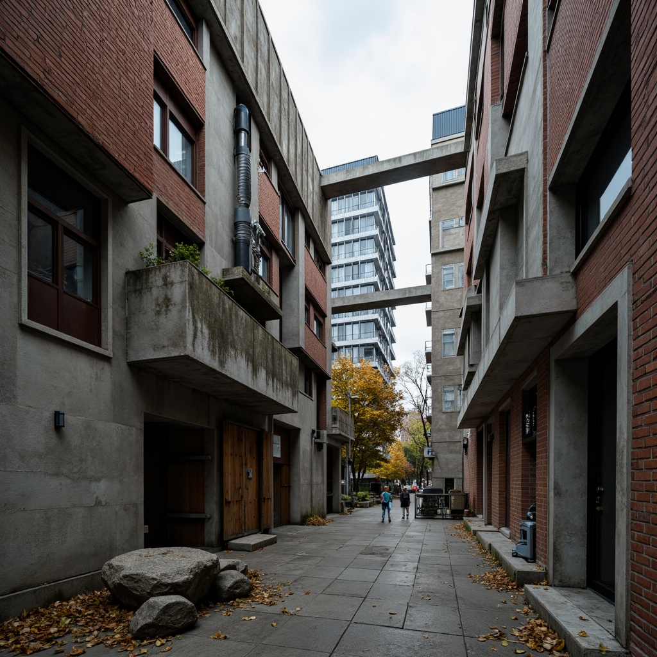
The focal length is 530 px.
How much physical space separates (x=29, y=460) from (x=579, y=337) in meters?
7.29

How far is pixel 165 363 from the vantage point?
9.43 meters

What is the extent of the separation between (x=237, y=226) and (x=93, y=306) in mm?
6491

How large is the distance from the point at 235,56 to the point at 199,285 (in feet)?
26.9

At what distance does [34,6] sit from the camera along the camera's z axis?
6.79 m

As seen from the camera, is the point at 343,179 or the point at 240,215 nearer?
the point at 240,215

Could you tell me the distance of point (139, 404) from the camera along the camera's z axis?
9469mm

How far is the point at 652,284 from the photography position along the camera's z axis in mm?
4570

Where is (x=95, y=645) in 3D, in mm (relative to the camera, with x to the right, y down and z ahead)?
(-2553, 3466, 5754)

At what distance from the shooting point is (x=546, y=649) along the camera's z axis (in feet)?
18.4

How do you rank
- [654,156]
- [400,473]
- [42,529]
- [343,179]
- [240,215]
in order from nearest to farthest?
[654,156]
[42,529]
[240,215]
[343,179]
[400,473]

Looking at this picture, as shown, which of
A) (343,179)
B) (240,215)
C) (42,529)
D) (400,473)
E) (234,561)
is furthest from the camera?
(400,473)

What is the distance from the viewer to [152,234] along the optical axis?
33.9ft

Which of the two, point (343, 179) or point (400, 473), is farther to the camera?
point (400, 473)

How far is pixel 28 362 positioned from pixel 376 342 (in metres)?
73.2

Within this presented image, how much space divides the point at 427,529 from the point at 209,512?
32.6 feet

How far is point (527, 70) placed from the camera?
398 inches

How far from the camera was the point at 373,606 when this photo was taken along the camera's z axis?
24.1 feet

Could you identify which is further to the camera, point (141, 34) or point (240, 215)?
point (240, 215)

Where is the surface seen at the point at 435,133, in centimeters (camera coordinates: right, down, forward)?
(869, -1574, 4250)

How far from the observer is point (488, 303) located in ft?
49.5

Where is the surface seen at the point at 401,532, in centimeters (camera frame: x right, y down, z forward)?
(251, 701, 1809)

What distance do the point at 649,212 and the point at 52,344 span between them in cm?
739
